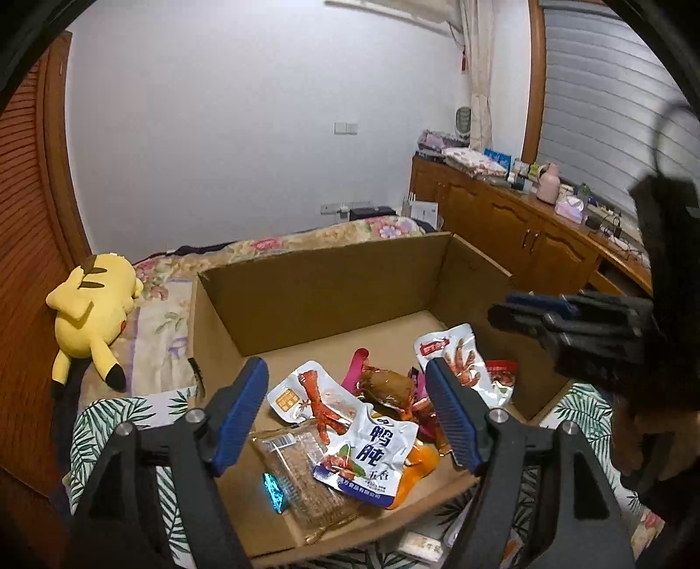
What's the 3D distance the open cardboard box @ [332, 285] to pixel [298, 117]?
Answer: 1630 mm
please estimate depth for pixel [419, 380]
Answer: 283 mm
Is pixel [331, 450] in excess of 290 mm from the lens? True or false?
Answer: false
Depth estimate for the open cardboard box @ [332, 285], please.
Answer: 294 mm
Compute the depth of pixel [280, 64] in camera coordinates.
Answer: 1178 mm
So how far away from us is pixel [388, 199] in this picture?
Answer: 2110 mm
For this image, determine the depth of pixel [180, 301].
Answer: 770 mm
